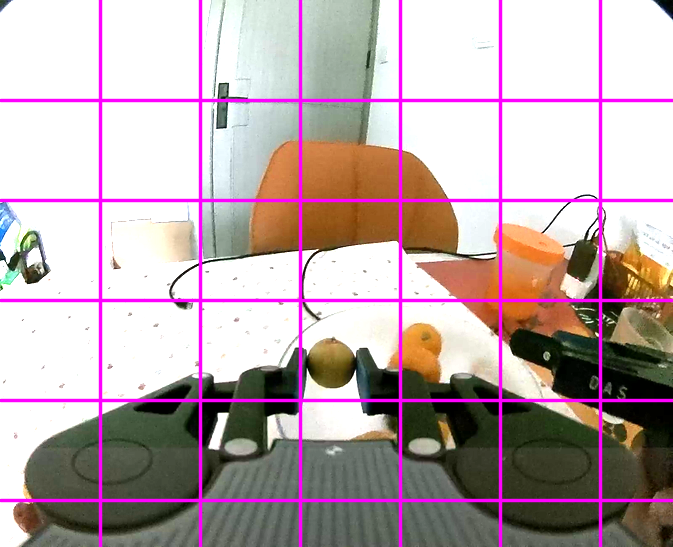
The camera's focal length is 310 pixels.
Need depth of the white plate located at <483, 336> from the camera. The white plate located at <483, 336> sits about 262 mm away.
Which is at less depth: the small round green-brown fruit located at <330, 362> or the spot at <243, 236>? Closer: the small round green-brown fruit located at <330, 362>
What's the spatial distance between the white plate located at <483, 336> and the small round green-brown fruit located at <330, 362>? Estimated: 185 mm.
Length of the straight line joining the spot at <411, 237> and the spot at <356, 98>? Estimated: 1153 mm.
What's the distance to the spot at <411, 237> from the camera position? Close to 700 mm.
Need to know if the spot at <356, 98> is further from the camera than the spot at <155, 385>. Yes.
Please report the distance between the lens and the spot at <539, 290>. 341 mm from the camera.
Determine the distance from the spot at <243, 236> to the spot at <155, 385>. Roughly 1455 mm in a straight line.
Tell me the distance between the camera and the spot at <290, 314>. 328 mm, roughly.
